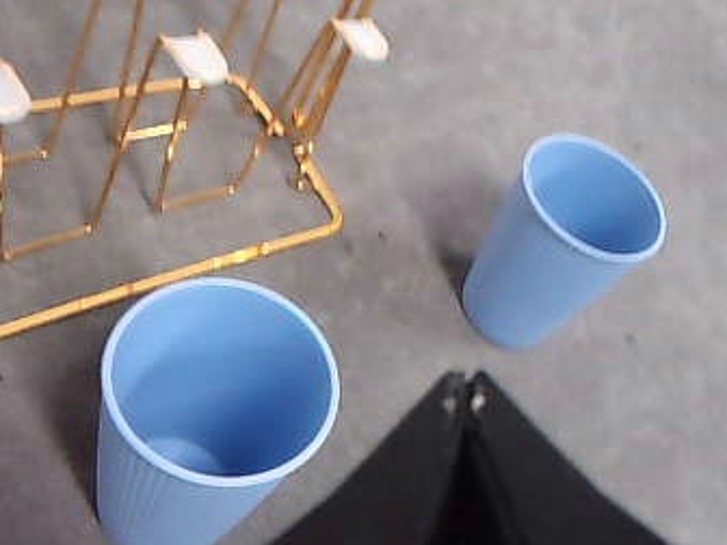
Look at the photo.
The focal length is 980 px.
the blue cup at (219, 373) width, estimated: 0.079 m
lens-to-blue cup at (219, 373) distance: 0.406 m
